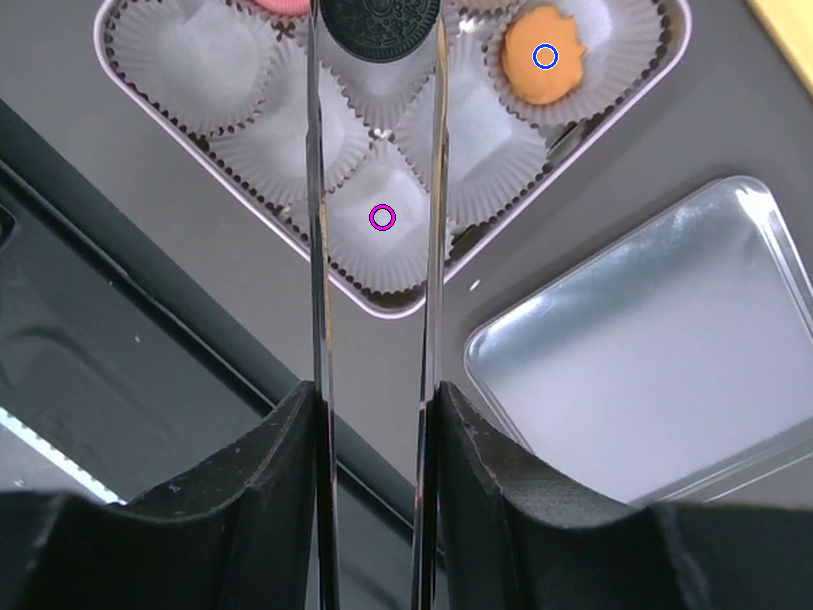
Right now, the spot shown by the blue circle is 18 cm from the gripper tips.
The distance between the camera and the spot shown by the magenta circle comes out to 27 cm.
